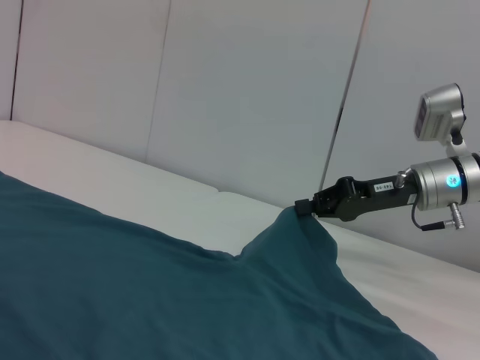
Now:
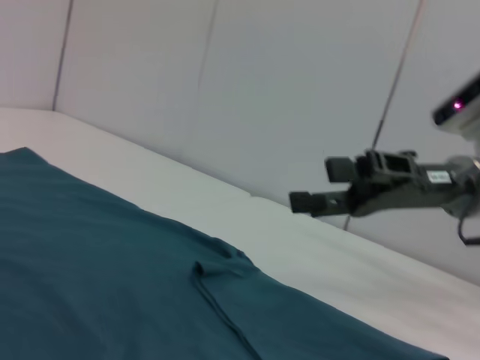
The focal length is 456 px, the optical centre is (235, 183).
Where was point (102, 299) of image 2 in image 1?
[59, 309]
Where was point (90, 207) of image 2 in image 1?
[48, 215]
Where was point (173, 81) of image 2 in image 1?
[132, 81]
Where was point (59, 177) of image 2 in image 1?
[15, 187]
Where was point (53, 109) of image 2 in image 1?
[11, 118]
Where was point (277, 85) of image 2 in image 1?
[237, 78]
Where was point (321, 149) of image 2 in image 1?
[285, 140]
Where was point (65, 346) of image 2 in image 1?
out of view
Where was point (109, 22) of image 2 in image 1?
[61, 26]
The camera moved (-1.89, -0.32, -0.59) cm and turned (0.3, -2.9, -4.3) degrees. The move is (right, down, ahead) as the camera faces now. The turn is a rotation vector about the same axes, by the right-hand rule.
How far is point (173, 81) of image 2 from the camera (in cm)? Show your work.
Match in image 1: (132, 81)
Lens distortion: small
Without the rotation = (132, 81) rotated by (-0.3, 2.9, 4.3) degrees = (164, 78)
Disparity in x = 164 - 173 = -9 px, too small to triangulate
Depth by eye ≈ 101.1 cm
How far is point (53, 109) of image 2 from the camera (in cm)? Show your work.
Match in image 1: (11, 118)
Lens distortion: small
Without the rotation = (11, 118) rotated by (-0.3, 2.9, 4.3) degrees = (44, 107)
Disparity in x = 44 - 53 = -9 px, too small to triangulate
Depth by eye ≈ 117.1 cm
